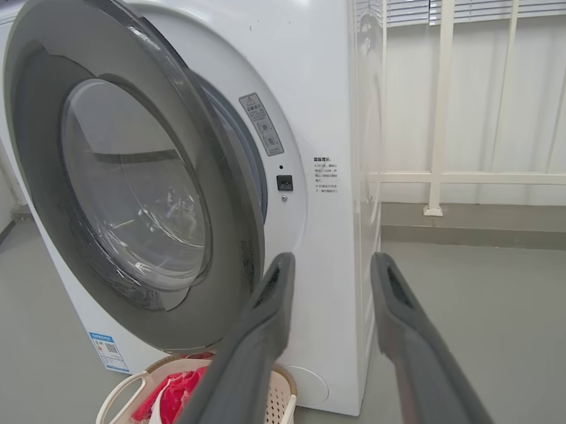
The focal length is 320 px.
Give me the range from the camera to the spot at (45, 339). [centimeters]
100.1
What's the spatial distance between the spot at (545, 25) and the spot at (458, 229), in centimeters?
80.7
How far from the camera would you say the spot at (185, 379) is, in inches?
19.9
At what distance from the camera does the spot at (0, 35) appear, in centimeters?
53.5
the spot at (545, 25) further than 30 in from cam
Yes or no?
yes
